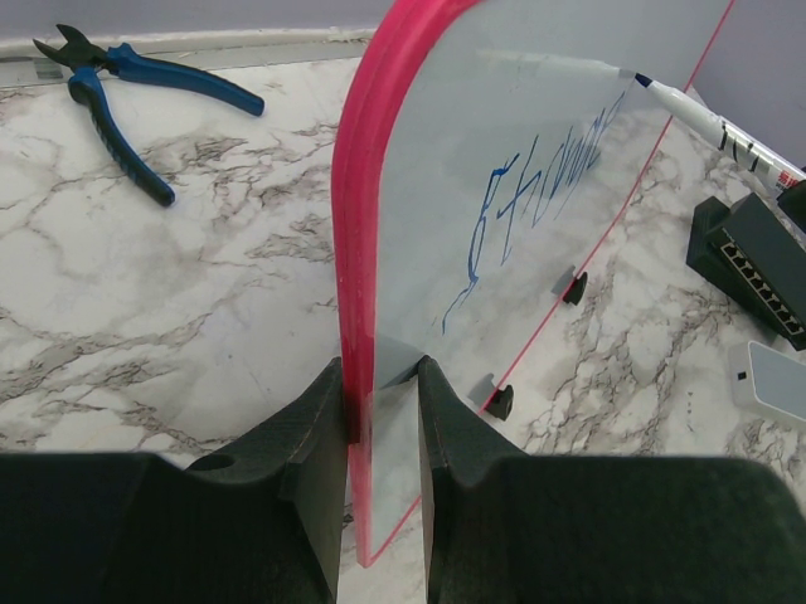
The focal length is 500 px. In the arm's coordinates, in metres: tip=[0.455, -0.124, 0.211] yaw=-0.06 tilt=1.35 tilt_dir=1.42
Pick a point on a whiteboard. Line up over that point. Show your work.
Whiteboard: at (510, 154)
Where the gripper would land: (384, 370)
Gap right in the image ~ 0.011 m
Gap up in the image ~ 0.037 m
Image right, in the arm's axes = (cos(yaw), sin(yaw)) = (cos(-0.06), sin(-0.06)) = (0.998, -0.060)
Image up, in the arm's axes = (-sin(yaw), cos(yaw)) = (0.060, 0.998)
Move = gap right * image right + gap up * image up = 0.011 * (0.998, -0.060) + 0.037 * (0.060, 0.998) = (0.013, 0.036) m
New position = tip + move = (0.455, -0.124) + (0.013, 0.036) = (0.468, -0.088) m
Distance to move = sqrt(0.013**2 + 0.036**2) = 0.038 m
Lined up to begin with (within 0.02 m)? 0.038 >= 0.02, so no
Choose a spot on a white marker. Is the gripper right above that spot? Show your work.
White marker: at (760, 160)
Where the gripper would land: (384, 370)
Gap right in the image ~ 0.134 m
Gap up in the image ~ 0.084 m
Image right, in the arm's axes = (cos(yaw), sin(yaw)) = (cos(-0.06), sin(-0.06)) = (0.998, -0.060)
Image up, in the arm's axes = (-sin(yaw), cos(yaw)) = (0.060, 0.998)
Move = gap right * image right + gap up * image up = 0.134 * (0.998, -0.060) + 0.084 * (0.060, 0.998) = (0.139, 0.076) m
New position = tip + move = (0.455, -0.124) + (0.139, 0.076) = (0.594, -0.048) m
Distance to move = sqrt(0.139**2 + 0.076**2) = 0.158 m
Lined up (within 0.02 m)? 0.158 >= 0.02, so no
